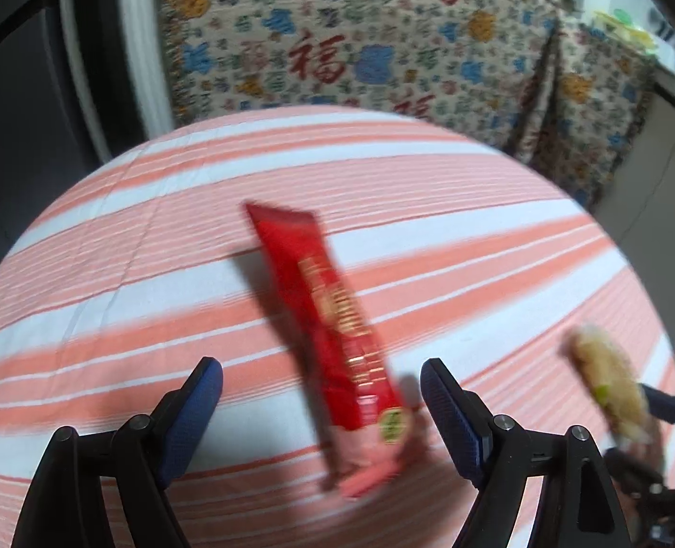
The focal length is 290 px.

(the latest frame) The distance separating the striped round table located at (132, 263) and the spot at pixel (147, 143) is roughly 0.159 m.
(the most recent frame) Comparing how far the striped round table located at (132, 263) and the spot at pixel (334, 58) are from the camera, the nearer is the striped round table located at (132, 263).
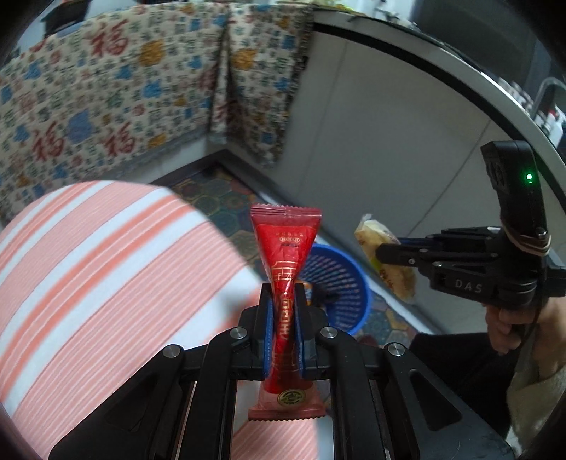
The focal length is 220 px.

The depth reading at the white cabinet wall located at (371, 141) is 0.471 m.
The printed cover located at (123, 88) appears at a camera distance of 0.365 m.
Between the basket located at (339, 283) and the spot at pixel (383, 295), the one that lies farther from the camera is the spot at pixel (383, 295).
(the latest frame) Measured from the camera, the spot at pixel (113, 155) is 0.489 m away.
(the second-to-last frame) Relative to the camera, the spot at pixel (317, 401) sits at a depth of 0.103 m.
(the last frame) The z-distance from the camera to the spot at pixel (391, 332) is 0.634 m.
